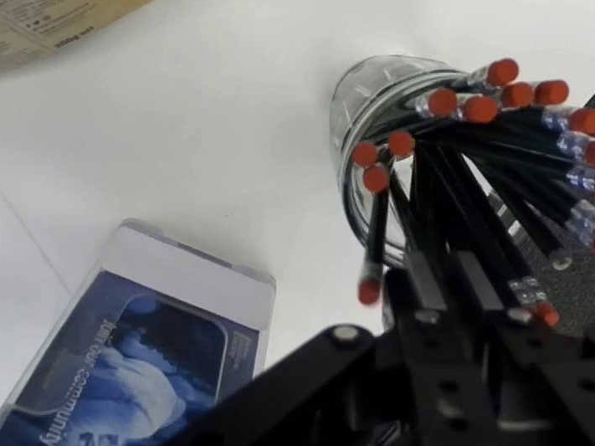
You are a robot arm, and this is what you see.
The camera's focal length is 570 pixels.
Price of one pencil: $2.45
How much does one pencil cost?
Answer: One pencil costs $2.45.
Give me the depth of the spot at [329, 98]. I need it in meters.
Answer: 0.339 m
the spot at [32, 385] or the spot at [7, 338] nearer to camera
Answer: the spot at [32, 385]
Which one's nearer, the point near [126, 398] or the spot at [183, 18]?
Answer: the point near [126, 398]
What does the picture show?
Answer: A dark gripper is near a clear glass of black pencils with red erasers on a white surface, with a blue printed item and part of a tan package nearby.
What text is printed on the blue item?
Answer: It has the words "Join our community" printed on it.
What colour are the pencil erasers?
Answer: The erasers are red.
